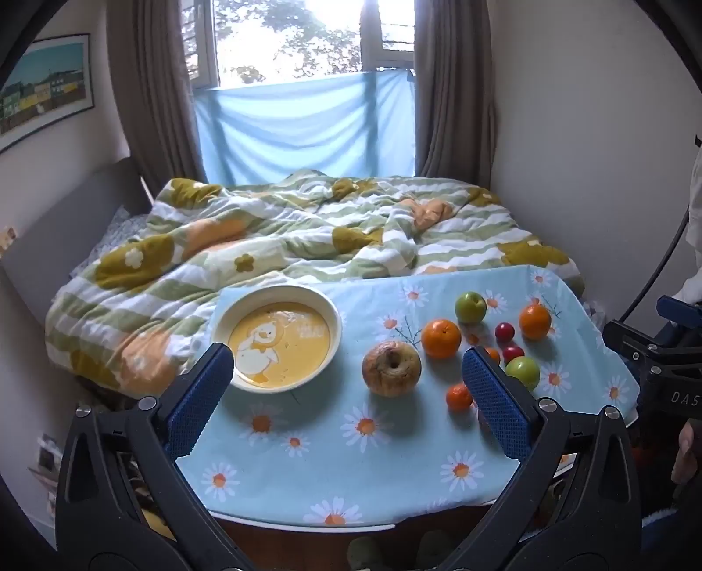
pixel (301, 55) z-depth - 114.7 cm
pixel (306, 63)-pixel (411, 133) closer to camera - pixel (306, 63)
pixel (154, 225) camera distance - 91.1 cm
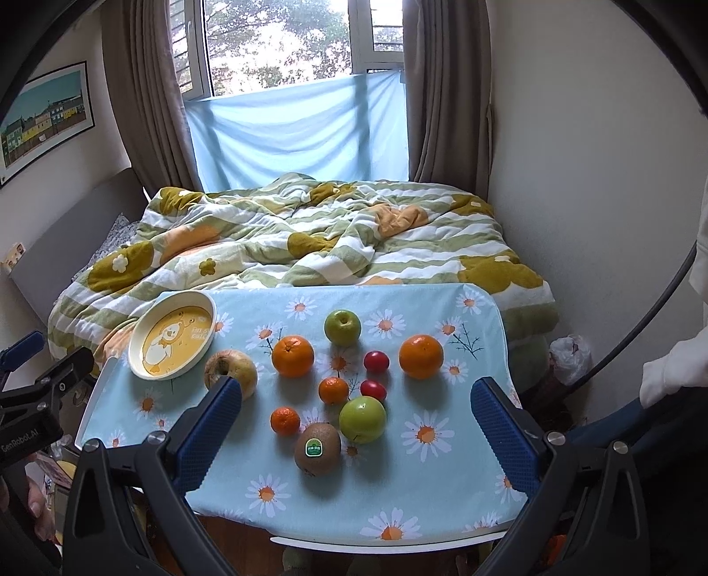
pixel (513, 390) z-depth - 27.0 cm
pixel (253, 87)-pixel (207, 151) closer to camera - pixel (253, 87)
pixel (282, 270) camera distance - 84.0 cm
